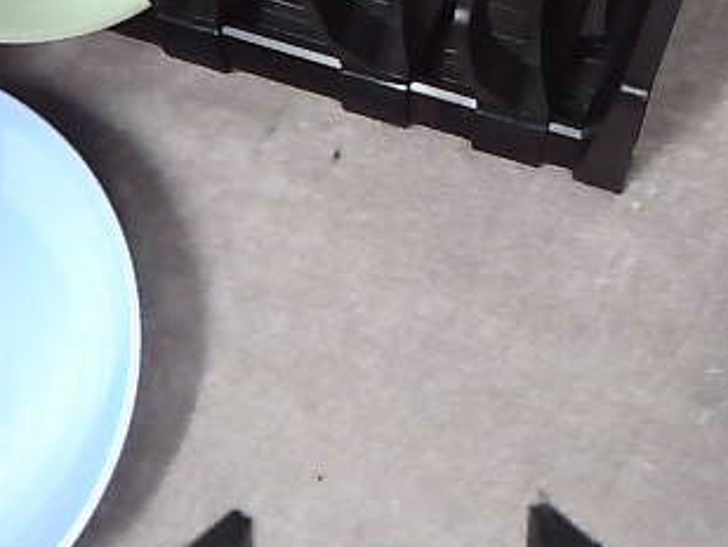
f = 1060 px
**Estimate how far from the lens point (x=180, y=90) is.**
14.8 in.

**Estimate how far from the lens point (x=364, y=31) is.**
13.1 in.

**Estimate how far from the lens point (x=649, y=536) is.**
12.6 in.

